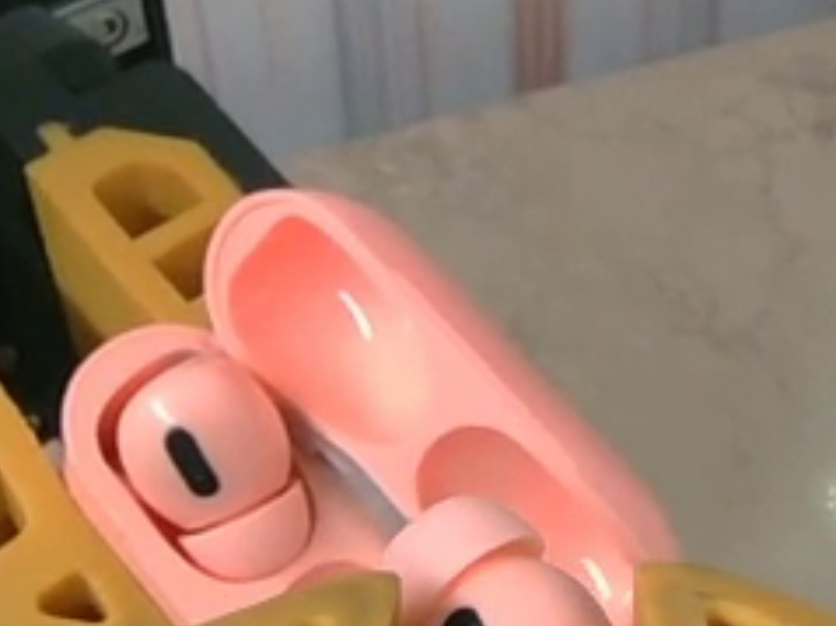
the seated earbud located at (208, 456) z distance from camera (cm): 13
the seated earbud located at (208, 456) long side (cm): 2
